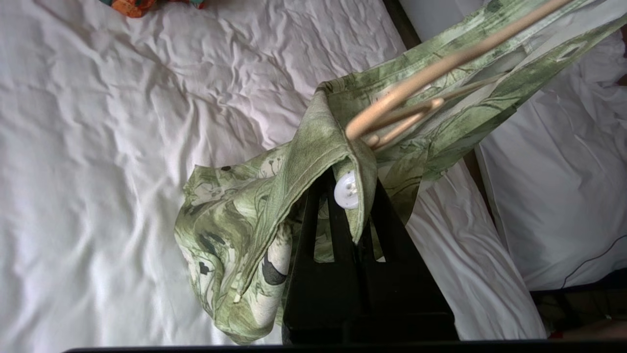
From the camera, how far is the spot at <447, 239>?
=> 696 millimetres or so.
From the camera, how far is the spot at <528, 247>?
=> 1211 millimetres or so.
From the camera, how far is the spot at <193, 141>?
=> 531 millimetres or so.
From the camera, how far is the spot at <60, 115>?
=> 461 millimetres or so.
